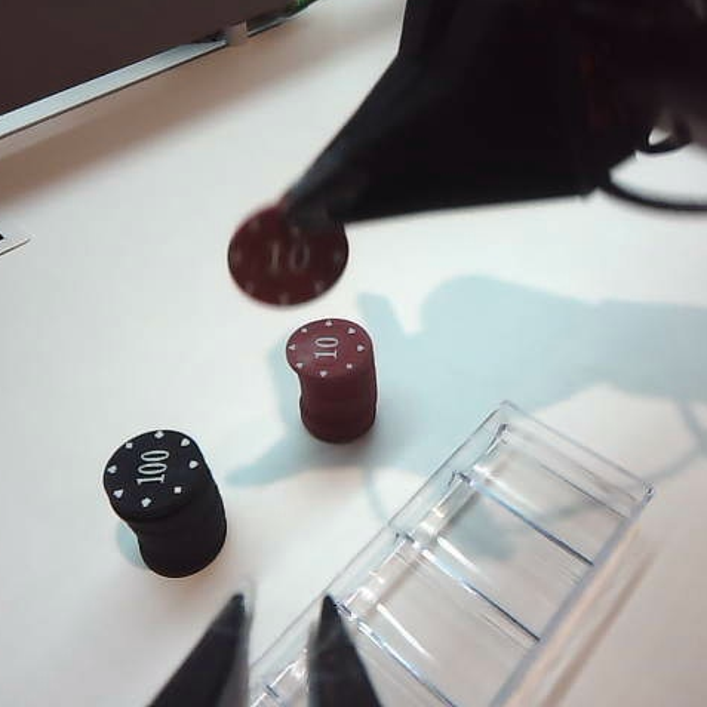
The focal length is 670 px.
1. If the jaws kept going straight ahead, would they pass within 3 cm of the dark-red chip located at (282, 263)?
Yes.
